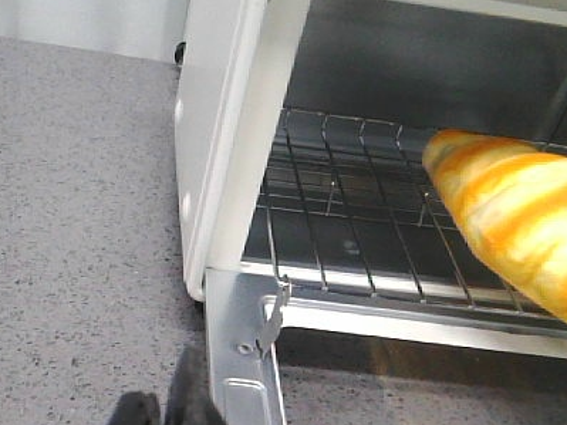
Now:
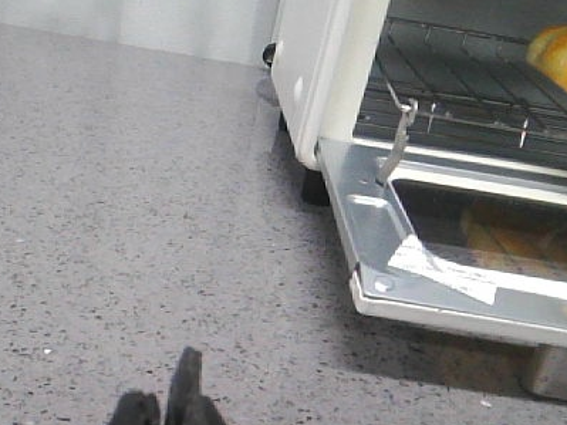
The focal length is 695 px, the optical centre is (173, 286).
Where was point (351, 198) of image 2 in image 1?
[227, 381]
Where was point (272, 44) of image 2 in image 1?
[182, 44]
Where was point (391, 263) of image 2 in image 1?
out of view
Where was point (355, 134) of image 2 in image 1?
[245, 256]
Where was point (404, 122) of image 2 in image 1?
[283, 287]
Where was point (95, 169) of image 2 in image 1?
out of view
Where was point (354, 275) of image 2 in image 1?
out of view
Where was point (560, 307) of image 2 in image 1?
out of view
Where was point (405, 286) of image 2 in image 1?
out of view
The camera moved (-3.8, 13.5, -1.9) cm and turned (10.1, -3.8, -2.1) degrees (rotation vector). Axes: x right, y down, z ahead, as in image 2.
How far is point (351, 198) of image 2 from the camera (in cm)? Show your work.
Same point in image 1: (227, 381)
Lens distortion: small
Corrected for the turn = (227, 381) rotated by (-10.1, 3.8, 2.1) degrees = (271, 514)
Disparity in y = 514 − 198 = 316 px
Pixels from centre = 514 − 286 = 228 px
Depth = (focal length × move down − pixels from centre × move ahead) ÷ disparity = (695 × 13.5 − 228 × (-1.9)) ÷ 316 = (9382.5 − (-433.2)) ÷ 316 = 9815.7 ÷ 316 = 31.1 cm
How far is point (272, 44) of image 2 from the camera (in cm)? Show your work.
Same point in image 1: (182, 44)
Lens distortion: small
Corrected for the turn = (182, 44) rotated by (-10.1, 3.8, 2.1) degrees = (233, 175)
Disparity in y = 175 − 44 = 131 px
Pixels from centre = 175 − 286 = -111 px
Depth = (focal length × move down − pixels from centre × move ahead) ÷ disparity = (695 × 13.5 − (-111) × (-1.9)) ÷ 131 = (9382.5 − 210.9) ÷ 131 = 9171.6 ÷ 131 = 70.0 cm
